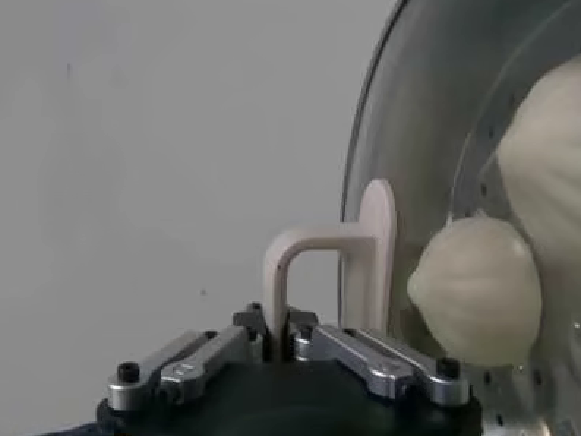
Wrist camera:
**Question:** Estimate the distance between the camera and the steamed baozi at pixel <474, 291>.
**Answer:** 0.230 metres

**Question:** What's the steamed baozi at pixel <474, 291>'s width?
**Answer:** 0.062 metres

